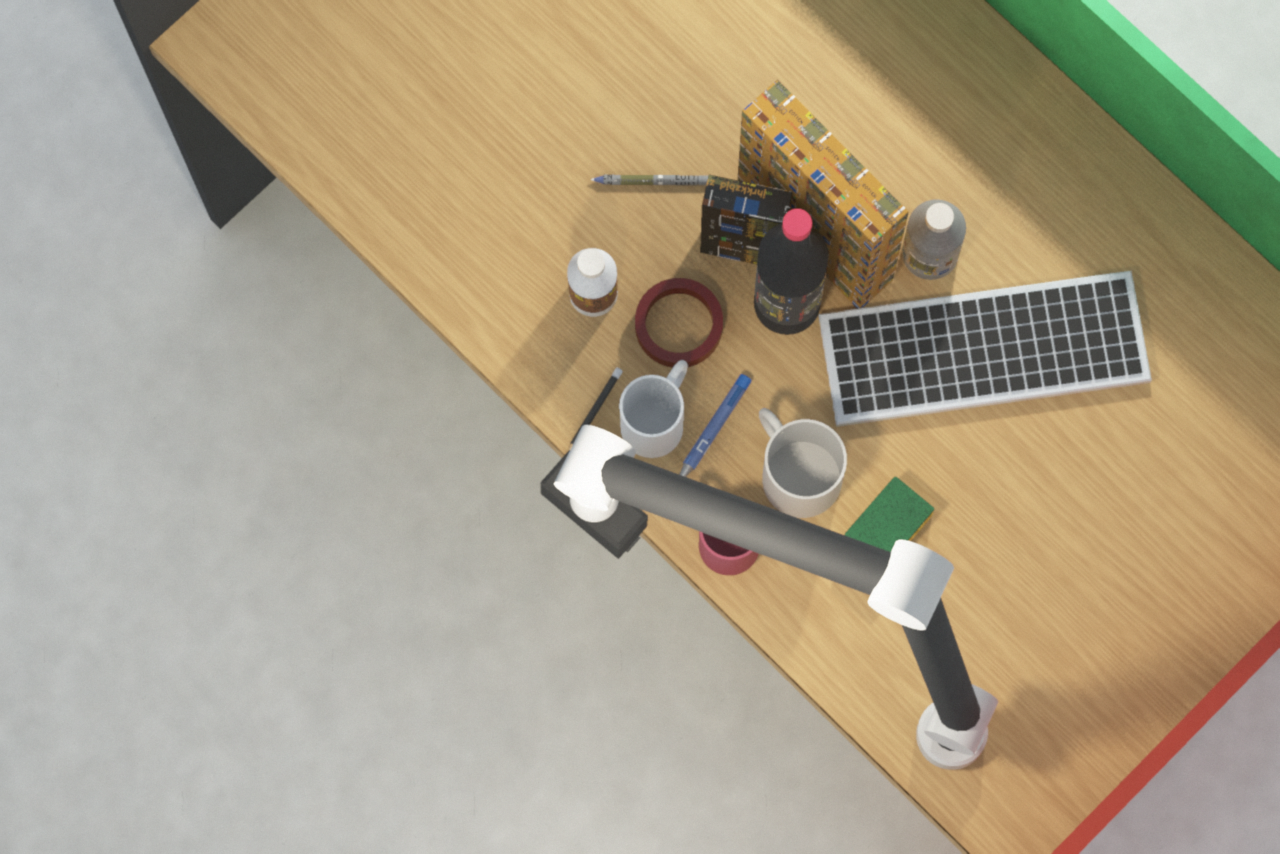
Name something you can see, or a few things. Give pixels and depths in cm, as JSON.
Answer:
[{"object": "mug", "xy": [802, 465], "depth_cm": 368.1}, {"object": "bottle", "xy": [592, 282], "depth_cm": 363.3}]

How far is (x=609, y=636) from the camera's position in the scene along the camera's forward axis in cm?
433.6

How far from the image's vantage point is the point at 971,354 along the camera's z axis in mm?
3697

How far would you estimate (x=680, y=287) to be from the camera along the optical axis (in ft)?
12.18

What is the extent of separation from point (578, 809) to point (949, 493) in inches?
33.57

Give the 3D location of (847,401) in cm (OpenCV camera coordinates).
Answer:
(23.3, -2.9, 368.5)

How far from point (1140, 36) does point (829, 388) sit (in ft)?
1.71

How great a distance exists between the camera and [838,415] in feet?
12.09

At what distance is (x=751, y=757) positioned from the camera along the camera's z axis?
4.30 meters

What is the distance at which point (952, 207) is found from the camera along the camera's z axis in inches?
143.68

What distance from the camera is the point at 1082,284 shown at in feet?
12.19

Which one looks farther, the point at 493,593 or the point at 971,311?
the point at 493,593

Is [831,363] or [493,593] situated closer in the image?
[831,363]

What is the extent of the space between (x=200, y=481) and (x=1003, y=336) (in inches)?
48.18

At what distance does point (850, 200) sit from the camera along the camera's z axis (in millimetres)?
3490

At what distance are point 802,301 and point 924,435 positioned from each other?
22.6 centimetres

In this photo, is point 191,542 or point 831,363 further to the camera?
point 191,542

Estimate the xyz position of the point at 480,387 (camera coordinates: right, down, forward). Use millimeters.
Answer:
(-214, -53, 4420)
